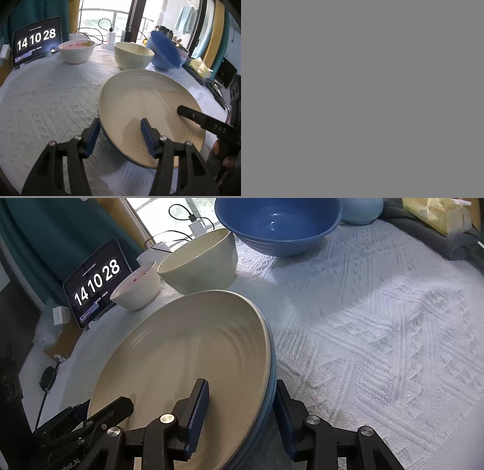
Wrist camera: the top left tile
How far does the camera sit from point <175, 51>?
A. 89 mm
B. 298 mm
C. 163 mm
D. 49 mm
B

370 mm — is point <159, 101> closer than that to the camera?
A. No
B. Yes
B

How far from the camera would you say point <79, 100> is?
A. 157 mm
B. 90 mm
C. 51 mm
A

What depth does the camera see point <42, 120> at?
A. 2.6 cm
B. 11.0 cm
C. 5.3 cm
B

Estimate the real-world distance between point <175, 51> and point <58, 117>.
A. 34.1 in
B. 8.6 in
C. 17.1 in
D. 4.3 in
C

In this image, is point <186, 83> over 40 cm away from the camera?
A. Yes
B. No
B

